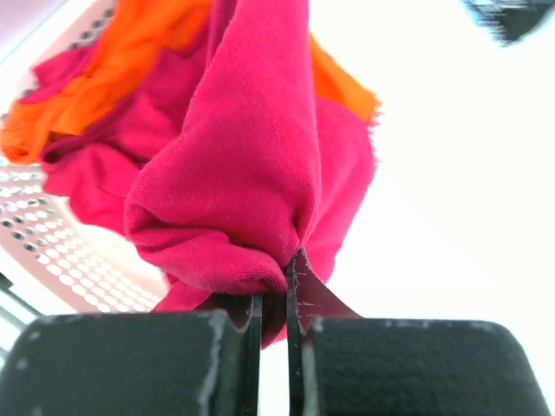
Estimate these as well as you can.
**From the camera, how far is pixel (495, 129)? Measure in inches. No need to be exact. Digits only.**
15

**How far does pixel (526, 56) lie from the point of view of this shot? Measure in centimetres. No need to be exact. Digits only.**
38

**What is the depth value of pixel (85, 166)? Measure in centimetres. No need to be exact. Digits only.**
26

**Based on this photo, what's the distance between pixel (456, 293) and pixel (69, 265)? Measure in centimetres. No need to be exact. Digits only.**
40

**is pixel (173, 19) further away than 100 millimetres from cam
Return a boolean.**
True

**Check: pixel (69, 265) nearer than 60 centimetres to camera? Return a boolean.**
True

